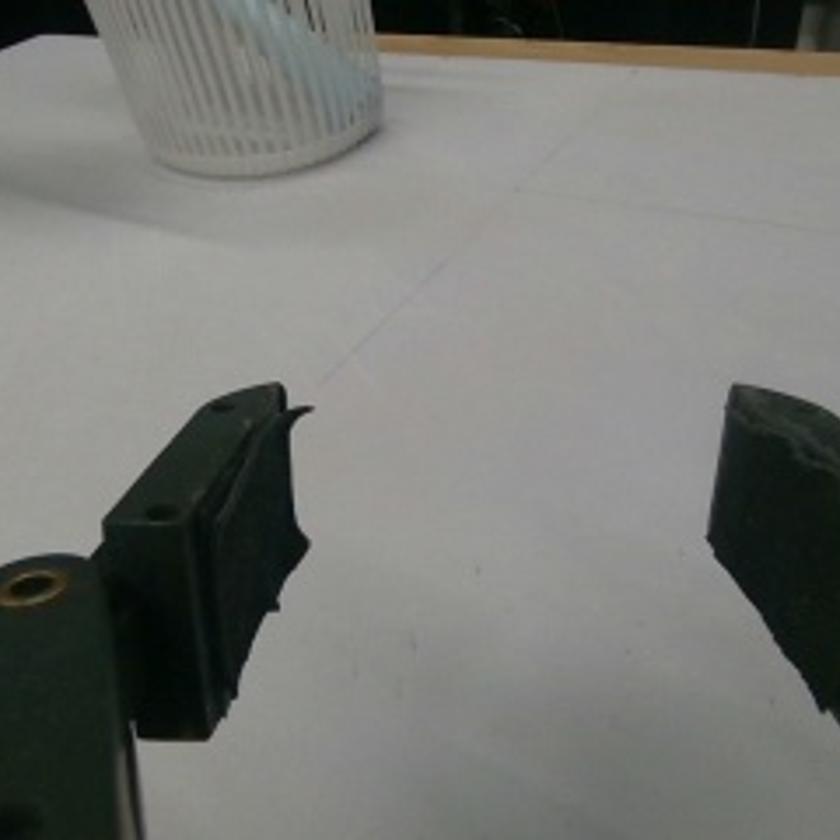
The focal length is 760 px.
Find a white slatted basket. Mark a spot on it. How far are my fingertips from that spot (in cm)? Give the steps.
Where the fingertips would meet: pixel (503, 464), depth ~ 11.2 cm
White slatted basket: pixel (250, 82), depth ~ 31.4 cm
Forward = object depth - fingertip depth = 31.4 - 11.2 = 20.2 cm
Right of the fingertips ~ -8.9 cm
Down from the fingertips ~ -14.6 cm
Distance = sqrt(forward**2 + right**2 + down**2) = sqrt(20.2**2 + (-8.9)**2 + (-14.6)**2) = 26.5 cm
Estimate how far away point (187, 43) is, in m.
0.305
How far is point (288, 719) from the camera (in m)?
0.152
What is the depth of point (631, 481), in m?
0.188
